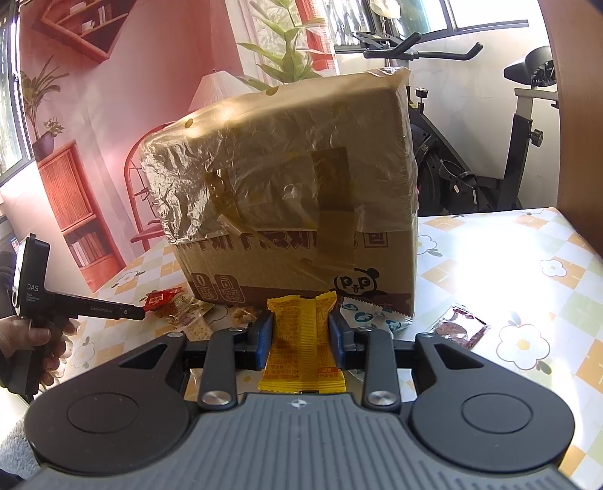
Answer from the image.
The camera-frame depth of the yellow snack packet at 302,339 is 12.3 cm.
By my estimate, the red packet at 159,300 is 37.7 cm from the camera.
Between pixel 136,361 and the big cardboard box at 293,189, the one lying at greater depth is the big cardboard box at 293,189.
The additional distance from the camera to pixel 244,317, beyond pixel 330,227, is 7.5 cm.
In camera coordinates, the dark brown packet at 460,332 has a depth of 21.8 cm.
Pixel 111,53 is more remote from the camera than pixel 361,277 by 36.5 cm.
